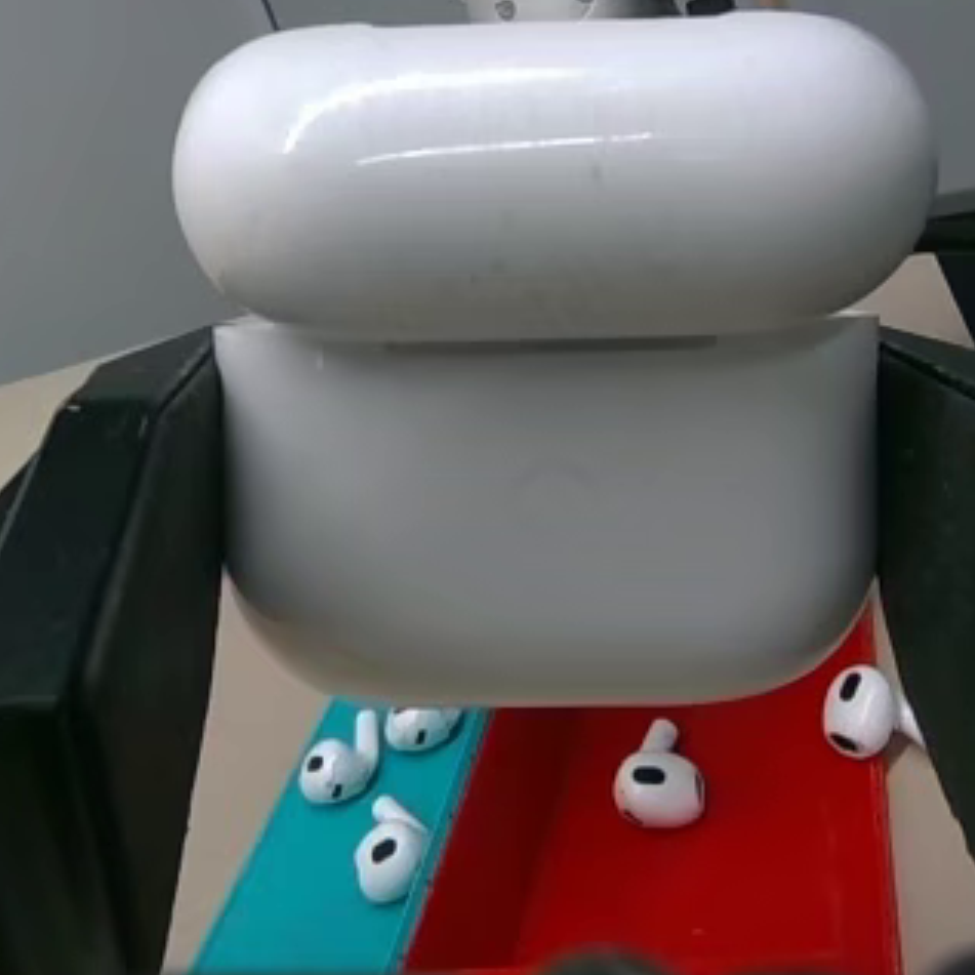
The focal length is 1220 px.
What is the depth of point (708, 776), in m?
0.258
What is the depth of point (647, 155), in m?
0.076
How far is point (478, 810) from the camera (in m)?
0.241
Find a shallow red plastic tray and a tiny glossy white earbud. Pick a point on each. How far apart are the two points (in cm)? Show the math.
Shallow red plastic tray: at (499, 908), depth: about 23.5 cm
Tiny glossy white earbud: at (862, 702), depth: about 24.8 cm
Offset in the image plane: about 8.3 cm
Depth offset = 24.8 - 23.5 = 1.3 cm
Straight-line distance = sqrt(offset in the image plane^2 + depth offset^2) = sqrt(8.3^2 + 1.3^2) = 8.4 cm
